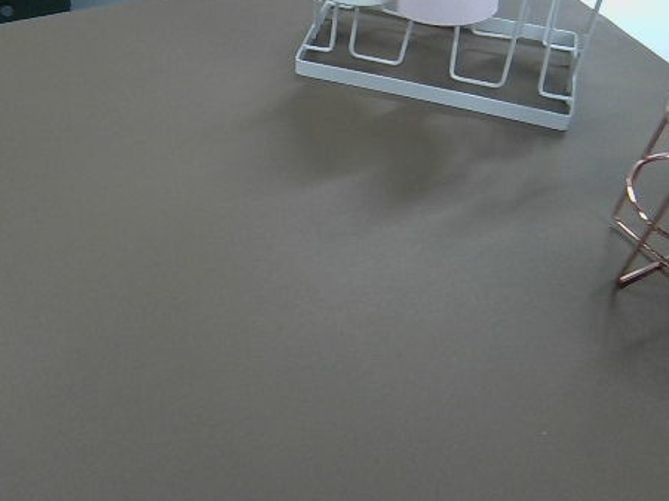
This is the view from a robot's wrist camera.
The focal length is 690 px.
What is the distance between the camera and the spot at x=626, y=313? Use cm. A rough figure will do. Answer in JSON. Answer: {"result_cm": 44}
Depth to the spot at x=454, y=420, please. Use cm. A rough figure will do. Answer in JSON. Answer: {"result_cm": 38}
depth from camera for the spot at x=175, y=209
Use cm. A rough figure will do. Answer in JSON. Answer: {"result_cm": 46}
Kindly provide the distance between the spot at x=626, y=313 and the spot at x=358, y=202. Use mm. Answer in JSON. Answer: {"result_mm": 183}
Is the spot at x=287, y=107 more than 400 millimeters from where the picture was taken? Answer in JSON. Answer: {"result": true}
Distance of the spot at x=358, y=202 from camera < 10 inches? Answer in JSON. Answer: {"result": false}
